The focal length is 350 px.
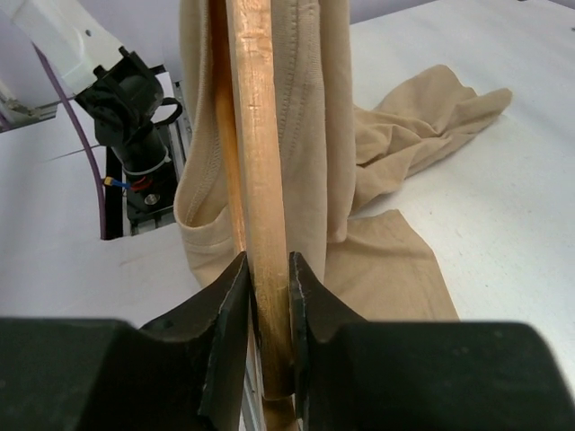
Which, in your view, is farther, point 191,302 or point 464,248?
point 464,248

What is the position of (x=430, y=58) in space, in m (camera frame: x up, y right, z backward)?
(0.276, 0.243, -0.593)

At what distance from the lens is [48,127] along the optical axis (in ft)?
2.07

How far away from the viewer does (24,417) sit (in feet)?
0.10

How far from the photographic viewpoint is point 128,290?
0.37 meters

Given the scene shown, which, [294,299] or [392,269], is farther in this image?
[392,269]

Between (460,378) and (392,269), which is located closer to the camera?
(460,378)

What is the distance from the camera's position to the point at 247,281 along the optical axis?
113 millimetres

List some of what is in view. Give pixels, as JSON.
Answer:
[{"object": "wooden hanger", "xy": [256, 180]}]

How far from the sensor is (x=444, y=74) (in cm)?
48.4

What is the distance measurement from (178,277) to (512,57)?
1.979ft

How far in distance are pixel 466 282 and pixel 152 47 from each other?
0.69 meters

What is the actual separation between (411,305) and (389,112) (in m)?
0.28

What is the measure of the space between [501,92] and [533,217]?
0.20m

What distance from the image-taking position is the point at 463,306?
0.31m

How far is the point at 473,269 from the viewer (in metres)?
0.33

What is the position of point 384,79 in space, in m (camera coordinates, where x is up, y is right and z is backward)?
(0.230, 0.158, -0.570)

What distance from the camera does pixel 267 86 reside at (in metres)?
0.11
